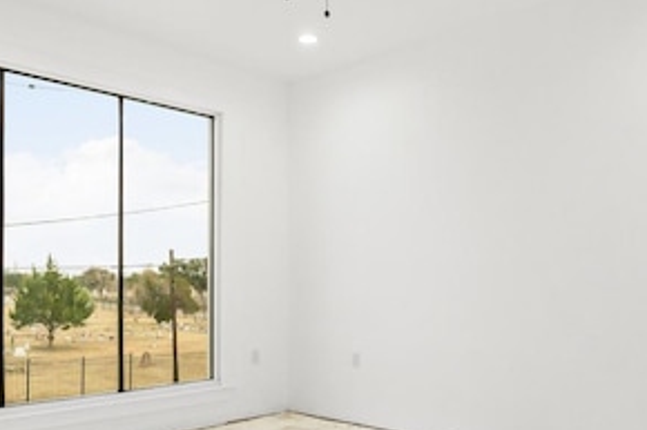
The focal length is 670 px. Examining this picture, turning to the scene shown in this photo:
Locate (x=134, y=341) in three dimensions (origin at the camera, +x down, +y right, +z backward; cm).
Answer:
(101, -148, -515)

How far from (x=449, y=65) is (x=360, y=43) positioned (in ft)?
2.39

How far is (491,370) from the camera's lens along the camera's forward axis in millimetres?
4667

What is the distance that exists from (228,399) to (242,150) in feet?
7.10

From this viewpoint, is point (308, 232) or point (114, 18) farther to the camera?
point (308, 232)

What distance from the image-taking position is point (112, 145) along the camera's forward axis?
5210 millimetres

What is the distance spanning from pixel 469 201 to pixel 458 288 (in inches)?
25.2

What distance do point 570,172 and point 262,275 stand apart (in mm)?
2759

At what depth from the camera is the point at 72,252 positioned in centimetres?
489

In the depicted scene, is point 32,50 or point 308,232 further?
point 308,232

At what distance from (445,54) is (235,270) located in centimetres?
242

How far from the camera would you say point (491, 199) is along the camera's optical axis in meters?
4.84

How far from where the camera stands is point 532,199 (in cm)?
463

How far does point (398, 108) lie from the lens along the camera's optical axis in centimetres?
549

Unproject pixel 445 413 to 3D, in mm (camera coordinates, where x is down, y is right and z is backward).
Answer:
(1497, 912, -4876)

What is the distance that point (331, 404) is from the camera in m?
5.68

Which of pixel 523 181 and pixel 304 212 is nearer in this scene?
pixel 523 181

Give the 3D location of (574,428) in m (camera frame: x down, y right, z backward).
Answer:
(1.39, 1.63, -4.21)

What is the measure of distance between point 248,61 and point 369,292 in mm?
2185

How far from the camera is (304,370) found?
19.5ft

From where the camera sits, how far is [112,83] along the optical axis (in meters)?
5.09
